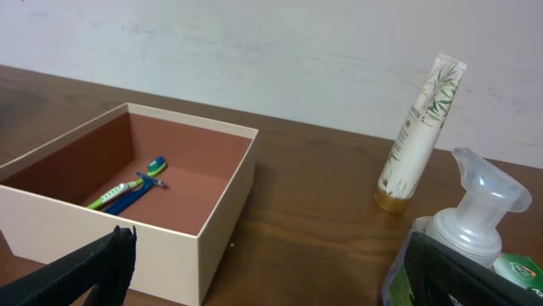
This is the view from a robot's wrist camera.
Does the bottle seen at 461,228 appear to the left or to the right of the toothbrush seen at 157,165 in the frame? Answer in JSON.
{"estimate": "right"}
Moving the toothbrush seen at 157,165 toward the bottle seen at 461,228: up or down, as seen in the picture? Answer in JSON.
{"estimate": "down"}
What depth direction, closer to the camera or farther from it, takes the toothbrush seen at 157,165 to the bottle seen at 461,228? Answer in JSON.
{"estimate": "closer"}
